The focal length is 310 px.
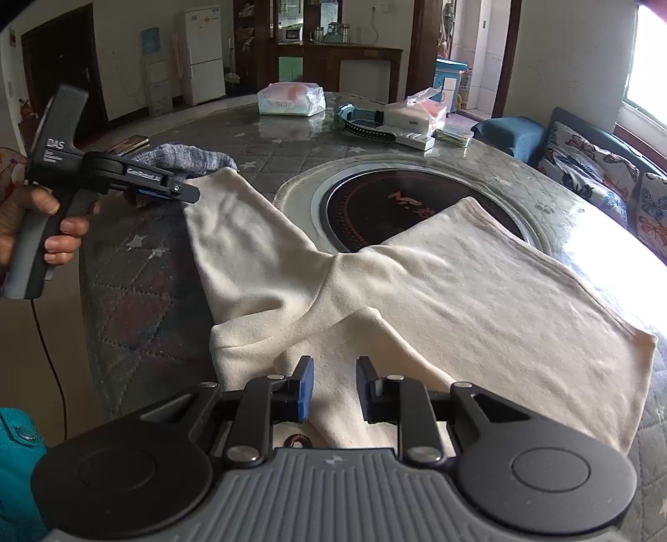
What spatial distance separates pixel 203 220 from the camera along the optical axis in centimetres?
28.8

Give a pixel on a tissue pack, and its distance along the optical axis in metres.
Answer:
(291, 97), 0.545 metres

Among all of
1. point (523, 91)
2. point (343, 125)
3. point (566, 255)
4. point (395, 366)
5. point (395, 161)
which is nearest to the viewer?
point (395, 366)

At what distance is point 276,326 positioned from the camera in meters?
0.193

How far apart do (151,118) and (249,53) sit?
5.490 feet

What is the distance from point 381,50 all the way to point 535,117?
1.315m

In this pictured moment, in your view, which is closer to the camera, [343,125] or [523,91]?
[343,125]

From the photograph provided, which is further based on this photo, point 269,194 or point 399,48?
point 399,48

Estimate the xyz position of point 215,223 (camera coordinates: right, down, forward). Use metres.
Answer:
(-0.118, -0.065, 0.285)

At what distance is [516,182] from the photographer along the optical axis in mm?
417

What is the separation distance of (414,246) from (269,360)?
16.6 centimetres

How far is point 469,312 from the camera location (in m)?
0.222

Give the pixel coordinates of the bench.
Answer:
(291, 138)

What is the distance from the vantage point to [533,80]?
4.492 ft

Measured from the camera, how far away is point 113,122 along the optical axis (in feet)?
9.891

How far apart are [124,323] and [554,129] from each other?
2.082 meters

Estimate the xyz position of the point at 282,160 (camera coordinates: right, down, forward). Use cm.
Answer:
(-7.5, -18.3, 41.2)

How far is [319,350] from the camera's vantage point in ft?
0.548

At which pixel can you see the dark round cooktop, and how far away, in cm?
[375,200], 34.4 cm

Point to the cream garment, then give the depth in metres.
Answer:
(458, 284), 0.243 metres

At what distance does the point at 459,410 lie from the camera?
2.93 inches
